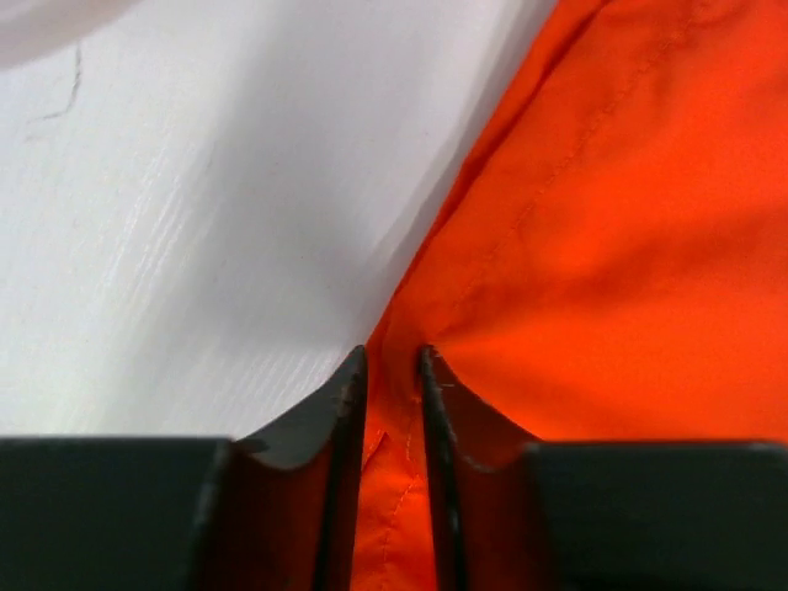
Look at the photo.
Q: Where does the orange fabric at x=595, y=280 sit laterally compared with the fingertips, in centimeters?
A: Measured left/right from the fingertips, the orange fabric at x=595, y=280 sits 6.7 centimeters to the right.
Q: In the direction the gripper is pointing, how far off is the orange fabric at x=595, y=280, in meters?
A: The axial distance from the jaws to the orange fabric at x=595, y=280 is 0.020 meters.
